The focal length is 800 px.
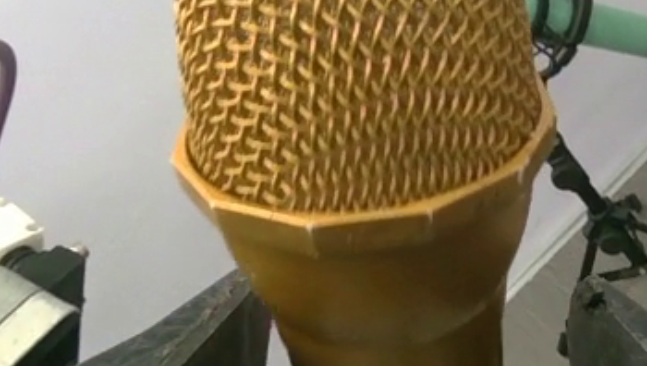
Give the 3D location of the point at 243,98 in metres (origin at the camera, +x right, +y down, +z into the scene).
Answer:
(-0.009, -0.010, 0.099)

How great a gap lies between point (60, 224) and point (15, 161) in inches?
2.57

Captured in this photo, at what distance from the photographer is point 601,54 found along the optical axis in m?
0.814

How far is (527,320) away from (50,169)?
441mm

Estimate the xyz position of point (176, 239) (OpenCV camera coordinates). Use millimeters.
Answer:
(-131, 52, 758)

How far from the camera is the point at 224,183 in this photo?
10.5 cm

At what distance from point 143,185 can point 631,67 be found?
0.512 metres

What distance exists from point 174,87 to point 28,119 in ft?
0.392

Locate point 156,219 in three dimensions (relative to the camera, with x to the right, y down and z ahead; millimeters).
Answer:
(-147, 33, 748)

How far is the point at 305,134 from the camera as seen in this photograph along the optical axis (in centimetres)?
9.7

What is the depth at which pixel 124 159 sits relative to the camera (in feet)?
2.383

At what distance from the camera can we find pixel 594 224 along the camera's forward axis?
0.610 m

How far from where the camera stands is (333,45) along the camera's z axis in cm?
9.2

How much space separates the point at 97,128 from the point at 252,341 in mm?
610

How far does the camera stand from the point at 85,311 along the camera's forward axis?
0.759m

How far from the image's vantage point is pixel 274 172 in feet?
0.327

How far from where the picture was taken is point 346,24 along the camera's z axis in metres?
0.092
